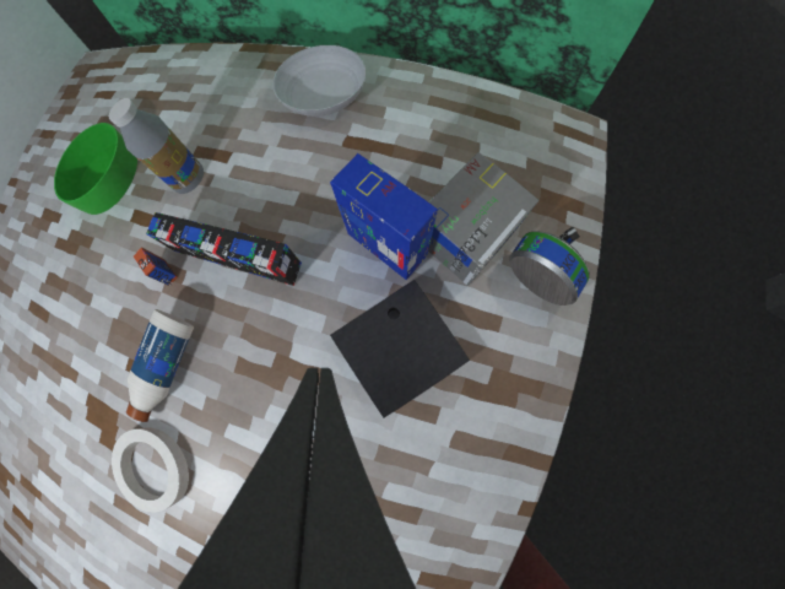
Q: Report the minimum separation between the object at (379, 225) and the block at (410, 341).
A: 7 millimetres
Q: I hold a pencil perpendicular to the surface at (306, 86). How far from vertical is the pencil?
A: 0°
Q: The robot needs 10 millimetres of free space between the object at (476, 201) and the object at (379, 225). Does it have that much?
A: no
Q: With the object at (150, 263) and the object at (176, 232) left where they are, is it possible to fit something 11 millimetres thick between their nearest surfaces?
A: yes
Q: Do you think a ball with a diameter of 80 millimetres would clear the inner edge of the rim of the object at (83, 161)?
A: yes
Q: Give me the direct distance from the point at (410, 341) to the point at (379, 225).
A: 132 millimetres
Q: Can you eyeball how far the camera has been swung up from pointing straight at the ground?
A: 12°
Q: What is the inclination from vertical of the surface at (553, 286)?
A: 0°
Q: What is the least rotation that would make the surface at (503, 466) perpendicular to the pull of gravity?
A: 0°
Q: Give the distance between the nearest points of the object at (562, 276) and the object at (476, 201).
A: 11 millimetres
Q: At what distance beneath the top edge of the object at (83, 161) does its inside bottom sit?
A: 56 millimetres
